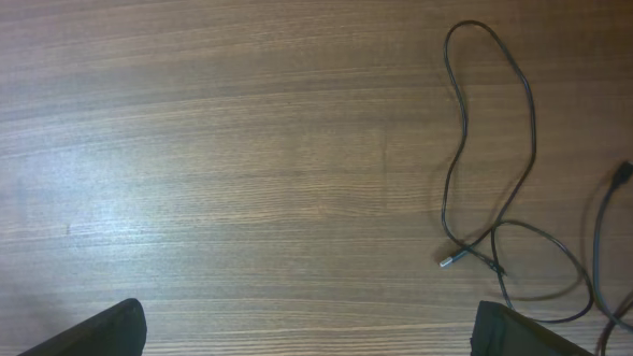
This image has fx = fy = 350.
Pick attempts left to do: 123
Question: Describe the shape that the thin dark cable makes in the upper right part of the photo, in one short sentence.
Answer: It makes a long, narrow, uneven loop.

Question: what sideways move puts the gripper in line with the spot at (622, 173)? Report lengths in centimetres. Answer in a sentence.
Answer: I'd say 33.4cm right.

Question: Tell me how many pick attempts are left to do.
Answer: 123 pick attempts

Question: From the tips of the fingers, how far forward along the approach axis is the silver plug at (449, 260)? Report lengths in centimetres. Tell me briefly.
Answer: Around 24.0cm forward.

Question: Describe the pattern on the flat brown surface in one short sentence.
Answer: It has a streaky wood-grain pattern running from side to side.

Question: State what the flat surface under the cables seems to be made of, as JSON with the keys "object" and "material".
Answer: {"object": "flat surface", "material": "wood or wood-look laminate"}

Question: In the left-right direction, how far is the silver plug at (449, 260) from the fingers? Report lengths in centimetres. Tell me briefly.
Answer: For the silver plug at (449, 260): 14.4cm right.

